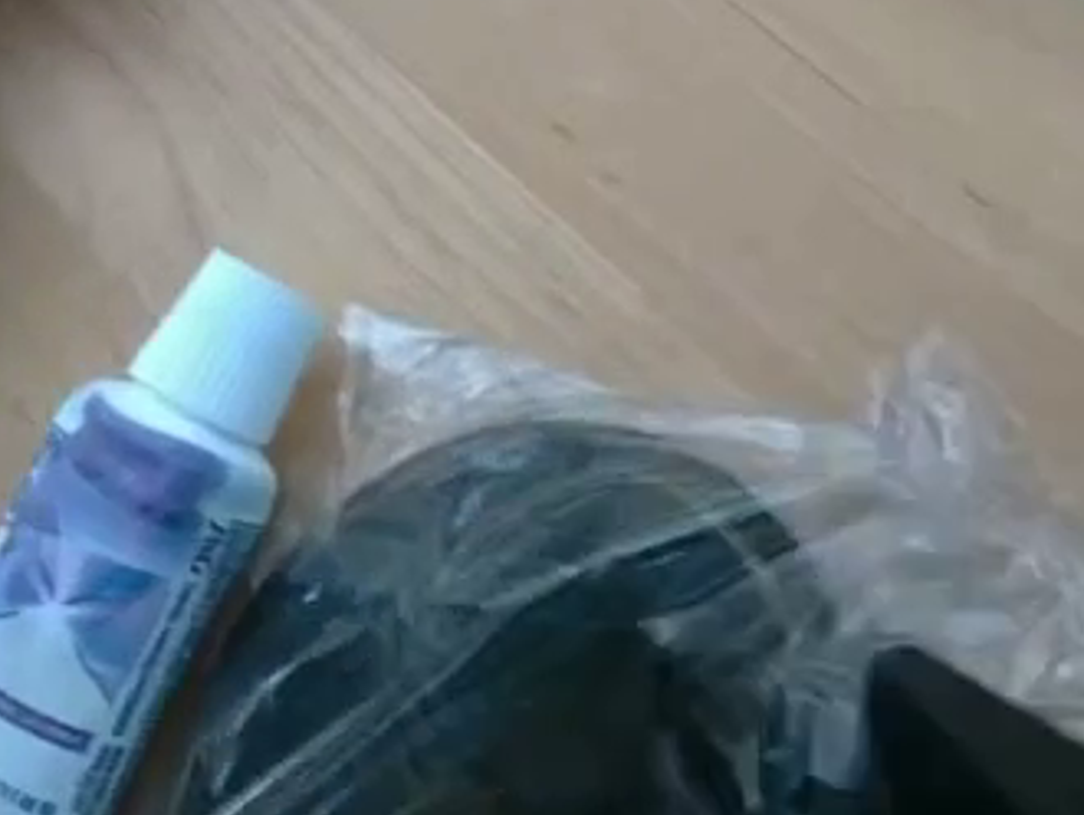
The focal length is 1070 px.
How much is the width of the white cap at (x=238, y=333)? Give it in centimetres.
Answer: 1.5 cm
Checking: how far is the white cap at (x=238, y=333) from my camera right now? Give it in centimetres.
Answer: 11.5 cm
